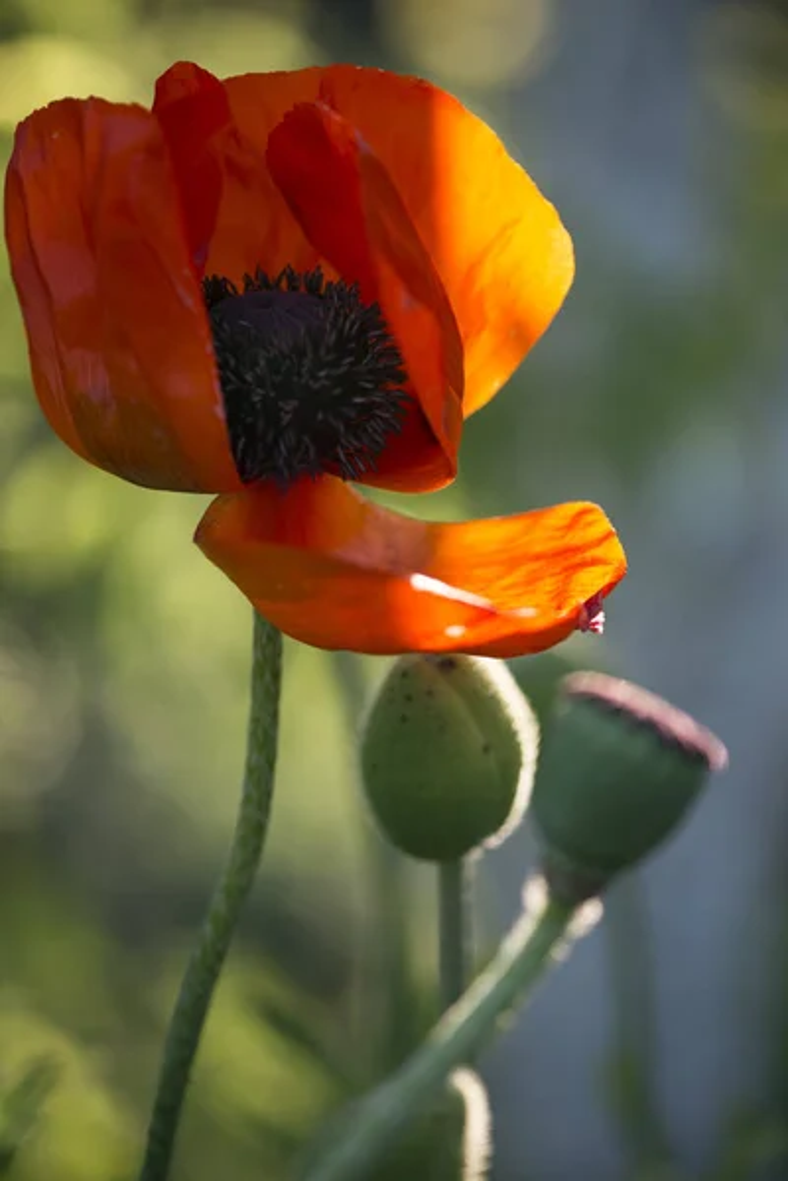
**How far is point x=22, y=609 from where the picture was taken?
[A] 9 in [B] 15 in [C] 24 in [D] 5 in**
C

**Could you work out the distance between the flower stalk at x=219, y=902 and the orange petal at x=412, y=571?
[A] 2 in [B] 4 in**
A

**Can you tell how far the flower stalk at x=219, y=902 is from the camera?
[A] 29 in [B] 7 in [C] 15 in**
C

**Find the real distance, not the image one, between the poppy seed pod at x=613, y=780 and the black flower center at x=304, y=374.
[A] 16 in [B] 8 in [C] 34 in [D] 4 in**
D

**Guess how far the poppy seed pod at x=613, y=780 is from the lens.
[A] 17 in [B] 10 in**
A

